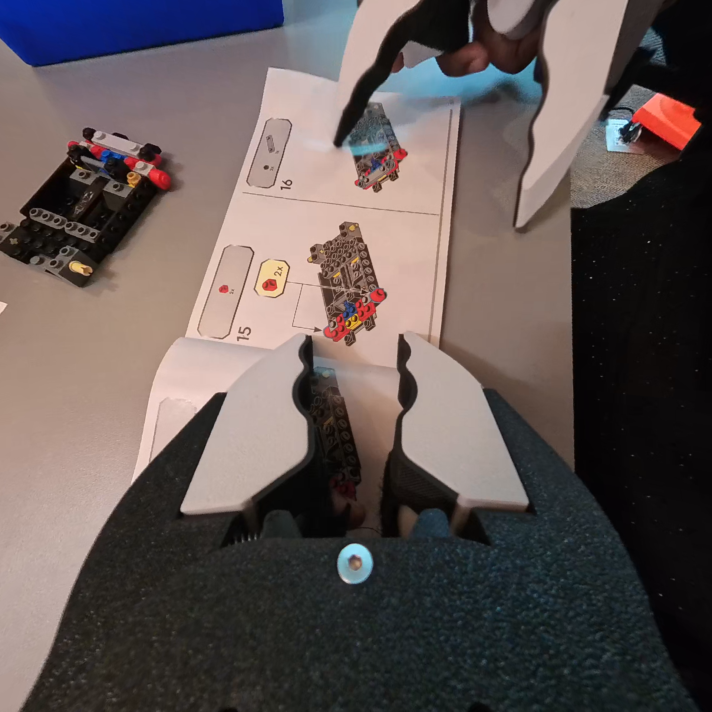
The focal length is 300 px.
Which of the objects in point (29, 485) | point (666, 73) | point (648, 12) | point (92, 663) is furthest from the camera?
point (666, 73)

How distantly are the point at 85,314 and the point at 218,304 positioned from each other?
0.071 m

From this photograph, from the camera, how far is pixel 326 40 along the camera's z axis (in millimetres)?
218

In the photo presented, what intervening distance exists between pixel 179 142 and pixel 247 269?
108mm

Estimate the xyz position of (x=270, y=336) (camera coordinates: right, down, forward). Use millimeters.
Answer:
(-43, -10, 152)

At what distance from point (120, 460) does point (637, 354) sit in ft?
0.830

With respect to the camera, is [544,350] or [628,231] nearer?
[544,350]

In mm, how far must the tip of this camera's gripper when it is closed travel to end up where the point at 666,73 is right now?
364

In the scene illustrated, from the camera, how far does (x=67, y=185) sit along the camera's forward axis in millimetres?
178

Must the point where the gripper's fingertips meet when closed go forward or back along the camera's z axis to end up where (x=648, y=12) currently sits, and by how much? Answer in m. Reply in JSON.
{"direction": "back", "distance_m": 0.035}

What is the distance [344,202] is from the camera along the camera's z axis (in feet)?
0.576

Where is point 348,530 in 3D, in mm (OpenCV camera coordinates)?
(-3, 68, 117)

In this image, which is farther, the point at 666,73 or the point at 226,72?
the point at 666,73

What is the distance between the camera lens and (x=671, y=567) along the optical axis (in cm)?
12.3

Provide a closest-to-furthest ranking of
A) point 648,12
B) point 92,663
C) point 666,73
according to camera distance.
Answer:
point 92,663 < point 648,12 < point 666,73

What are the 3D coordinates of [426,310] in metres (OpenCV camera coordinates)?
(0.037, -0.024, 0.155)

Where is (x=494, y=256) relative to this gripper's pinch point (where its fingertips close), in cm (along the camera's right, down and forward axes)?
(7.7, -4.6, 2.0)

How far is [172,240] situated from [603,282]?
24.2 centimetres

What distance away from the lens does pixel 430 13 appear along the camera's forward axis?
0.462 ft

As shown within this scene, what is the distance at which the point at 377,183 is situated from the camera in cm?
17.9

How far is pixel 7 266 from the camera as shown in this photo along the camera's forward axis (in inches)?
6.59

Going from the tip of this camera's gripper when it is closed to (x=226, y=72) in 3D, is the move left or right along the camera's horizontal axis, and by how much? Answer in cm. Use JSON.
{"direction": "left", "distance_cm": 9.1}

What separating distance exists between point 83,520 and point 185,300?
0.108 meters

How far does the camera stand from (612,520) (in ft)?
0.427

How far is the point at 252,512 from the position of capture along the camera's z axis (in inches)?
2.48

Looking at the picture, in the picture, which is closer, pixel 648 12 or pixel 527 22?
pixel 648 12

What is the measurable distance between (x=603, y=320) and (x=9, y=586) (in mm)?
296
